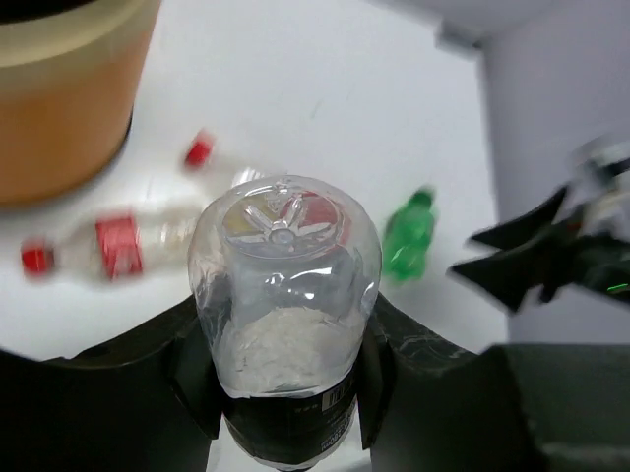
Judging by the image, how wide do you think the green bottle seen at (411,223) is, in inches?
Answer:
2.6 inches.
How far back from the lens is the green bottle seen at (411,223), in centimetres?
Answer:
52.1 centimetres.
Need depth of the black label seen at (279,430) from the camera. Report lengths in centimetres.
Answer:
10.1 centimetres.
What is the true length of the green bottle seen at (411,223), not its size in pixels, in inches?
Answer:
5.7 inches.
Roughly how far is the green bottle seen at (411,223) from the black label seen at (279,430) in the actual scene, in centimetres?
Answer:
45.1 centimetres.
